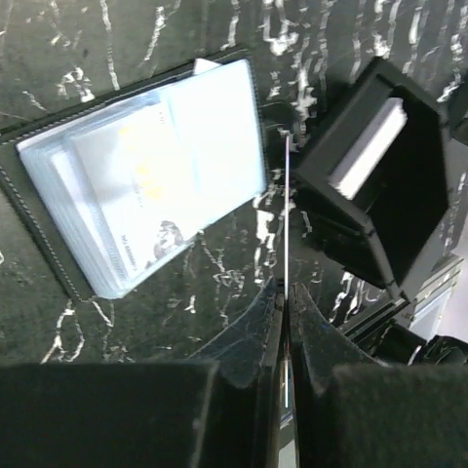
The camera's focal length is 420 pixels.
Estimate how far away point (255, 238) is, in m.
0.340
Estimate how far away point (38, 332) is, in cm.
23.1
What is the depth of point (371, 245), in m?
0.322
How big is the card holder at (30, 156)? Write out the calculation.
Actual span ≈ 14.9 cm
Edge pixels: (27, 226), (262, 141)
Apparent span = √((262 − 27)² + (226 − 141)²) = 250 px
